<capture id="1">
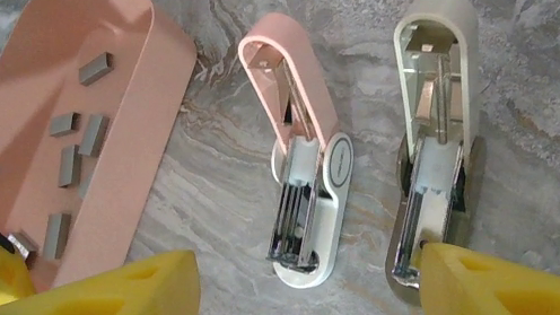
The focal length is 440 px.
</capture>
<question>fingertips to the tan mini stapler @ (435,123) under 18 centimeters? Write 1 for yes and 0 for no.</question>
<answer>1</answer>
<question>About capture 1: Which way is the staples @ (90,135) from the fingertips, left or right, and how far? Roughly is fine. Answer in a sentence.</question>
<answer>Centering the tool tip on the staples @ (90,135) calls for a sideways translation of 13 centimeters left.</answer>
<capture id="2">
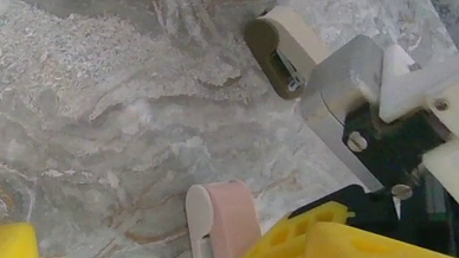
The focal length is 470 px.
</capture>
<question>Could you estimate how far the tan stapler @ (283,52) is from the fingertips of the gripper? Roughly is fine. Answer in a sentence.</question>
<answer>The straight-line distance between the gripper tips and the tan stapler @ (283,52) is 24 centimeters.</answer>
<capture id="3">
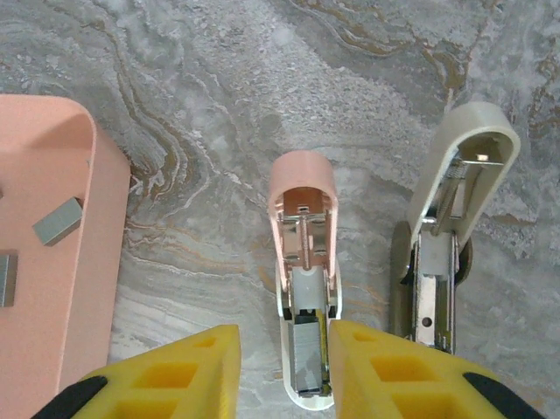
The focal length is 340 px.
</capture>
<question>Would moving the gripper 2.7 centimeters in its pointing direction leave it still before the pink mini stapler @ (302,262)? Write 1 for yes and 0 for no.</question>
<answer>1</answer>
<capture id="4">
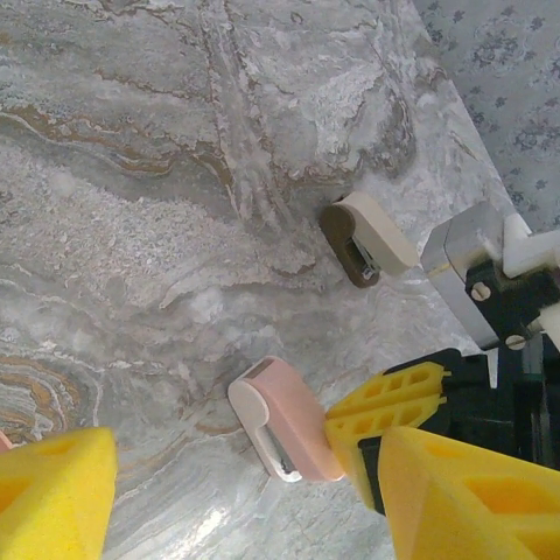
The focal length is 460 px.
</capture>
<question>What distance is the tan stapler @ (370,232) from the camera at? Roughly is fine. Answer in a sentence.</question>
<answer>The tan stapler @ (370,232) is at a depth of 29 centimeters.</answer>
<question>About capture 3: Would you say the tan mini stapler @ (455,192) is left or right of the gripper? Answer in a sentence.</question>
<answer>To line up with the tan mini stapler @ (455,192), the gripper must shift right.</answer>
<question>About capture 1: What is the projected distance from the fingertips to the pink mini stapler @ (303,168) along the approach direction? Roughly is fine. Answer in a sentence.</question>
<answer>The approach-axis offset between the TCP and the pink mini stapler @ (303,168) is 8 centimeters.</answer>
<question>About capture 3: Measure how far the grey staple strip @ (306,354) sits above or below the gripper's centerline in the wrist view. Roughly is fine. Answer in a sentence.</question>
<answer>Relative to where the jaws point in the wrist view, the grey staple strip @ (306,354) is 4 centimeters down.</answer>
